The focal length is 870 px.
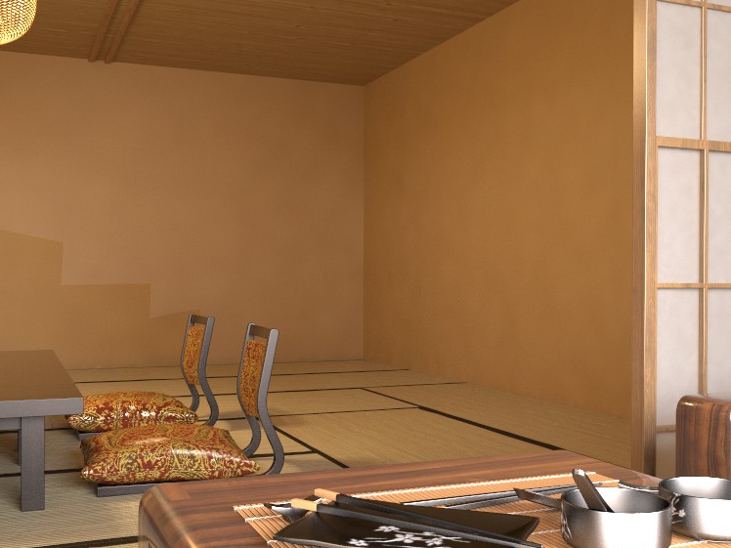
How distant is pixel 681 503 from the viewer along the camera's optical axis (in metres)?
0.69

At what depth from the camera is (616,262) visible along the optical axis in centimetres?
461

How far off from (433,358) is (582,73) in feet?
8.39

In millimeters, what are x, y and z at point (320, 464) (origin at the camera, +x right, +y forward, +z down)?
(-176, 3356, 741)

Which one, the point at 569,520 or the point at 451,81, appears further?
the point at 451,81

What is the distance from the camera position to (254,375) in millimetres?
3269

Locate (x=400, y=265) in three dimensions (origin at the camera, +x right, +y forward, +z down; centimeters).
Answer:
(29, 718, -7)

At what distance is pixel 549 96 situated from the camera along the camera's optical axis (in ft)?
17.1

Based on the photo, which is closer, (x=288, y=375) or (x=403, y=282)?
(x=288, y=375)

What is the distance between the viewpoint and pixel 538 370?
5280 mm

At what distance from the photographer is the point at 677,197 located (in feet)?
10.2

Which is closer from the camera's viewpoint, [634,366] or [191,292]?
[634,366]

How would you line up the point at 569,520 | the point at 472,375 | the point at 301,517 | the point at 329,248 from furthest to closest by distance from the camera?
the point at 329,248 > the point at 472,375 > the point at 301,517 > the point at 569,520

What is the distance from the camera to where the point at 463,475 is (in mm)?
932

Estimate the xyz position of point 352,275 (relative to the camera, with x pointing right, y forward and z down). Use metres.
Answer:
(-0.12, 7.88, 0.02)

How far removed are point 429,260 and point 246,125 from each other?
2101 millimetres

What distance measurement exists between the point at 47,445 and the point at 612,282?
2928 millimetres

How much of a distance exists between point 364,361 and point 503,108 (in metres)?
2.89

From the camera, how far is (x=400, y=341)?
7.17 meters

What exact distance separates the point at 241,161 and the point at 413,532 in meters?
7.00

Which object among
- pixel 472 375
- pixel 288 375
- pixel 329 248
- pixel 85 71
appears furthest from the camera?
pixel 329 248

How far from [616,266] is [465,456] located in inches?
64.6

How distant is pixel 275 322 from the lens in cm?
760
